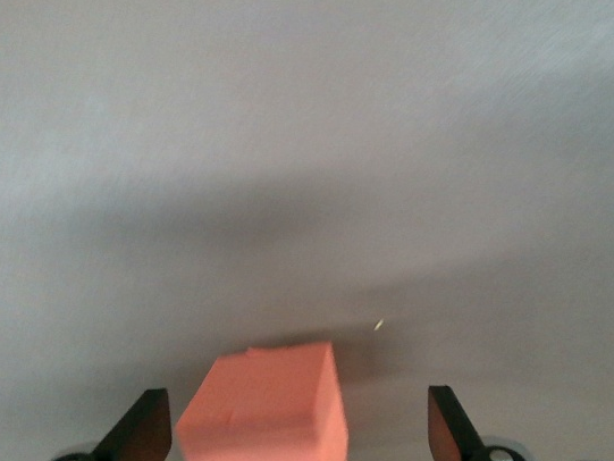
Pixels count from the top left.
The orange block at x=263, y=426 lies at roughly 0.17 m from the camera.
The spot at pixel x=133, y=415 has a depth from the camera of 0.13 m.
The range from the camera to the spot at pixel x=531, y=348 is 0.22 m.
Given the spot at pixel x=169, y=370 and the spot at pixel x=524, y=69, the farther one from the lens is the spot at pixel x=169, y=370.
The spot at pixel x=607, y=134 lies at a distance from the orange block at x=263, y=426 of about 0.19 m.
Relative to the camera, the spot at pixel x=607, y=134 sits at a depth of 0.19 m.
Relative to the camera, the spot at pixel x=575, y=145 sits at a depth of 0.19 m.
